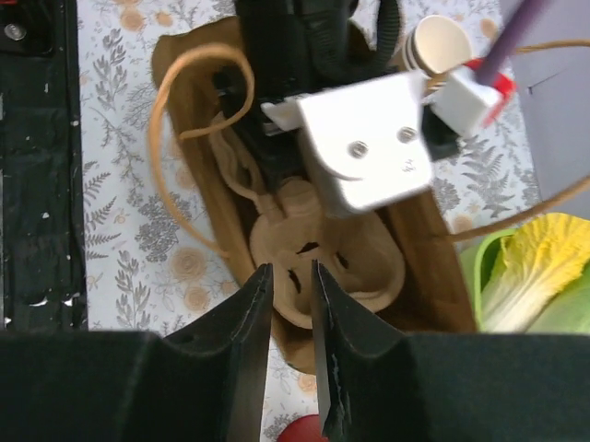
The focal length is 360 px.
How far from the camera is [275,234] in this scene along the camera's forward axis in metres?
0.286

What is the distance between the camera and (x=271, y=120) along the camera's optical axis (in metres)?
0.178

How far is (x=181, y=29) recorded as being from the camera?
472mm

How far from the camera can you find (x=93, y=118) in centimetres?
42.1

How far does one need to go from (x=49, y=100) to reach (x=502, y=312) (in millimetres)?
612

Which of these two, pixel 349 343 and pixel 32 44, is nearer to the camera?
pixel 349 343

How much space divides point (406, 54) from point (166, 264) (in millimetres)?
397

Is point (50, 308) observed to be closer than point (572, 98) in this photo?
Yes

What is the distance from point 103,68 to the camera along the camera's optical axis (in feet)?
1.423

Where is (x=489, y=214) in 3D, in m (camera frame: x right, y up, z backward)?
(0.314, 0.018, -0.583)

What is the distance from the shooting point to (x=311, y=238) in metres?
0.303

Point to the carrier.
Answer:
(323, 258)

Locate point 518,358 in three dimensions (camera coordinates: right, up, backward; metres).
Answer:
(0.020, -0.012, -0.033)

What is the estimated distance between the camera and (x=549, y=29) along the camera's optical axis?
61.5cm

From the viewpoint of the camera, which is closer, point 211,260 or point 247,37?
point 247,37

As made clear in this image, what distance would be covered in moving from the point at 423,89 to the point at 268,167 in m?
0.084

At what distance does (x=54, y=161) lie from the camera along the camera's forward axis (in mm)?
404

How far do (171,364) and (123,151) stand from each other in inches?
17.37
